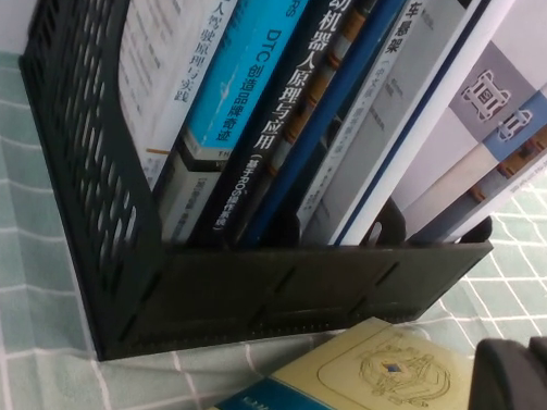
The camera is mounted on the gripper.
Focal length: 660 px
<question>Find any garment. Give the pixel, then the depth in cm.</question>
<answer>I can't see the garment here.</answer>
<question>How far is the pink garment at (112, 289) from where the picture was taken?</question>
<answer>I can't see the pink garment here.</answer>
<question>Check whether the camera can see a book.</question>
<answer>yes</answer>
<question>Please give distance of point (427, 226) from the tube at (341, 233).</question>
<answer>There isn't a tube in this view.</answer>
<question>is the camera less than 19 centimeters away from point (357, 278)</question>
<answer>no</answer>
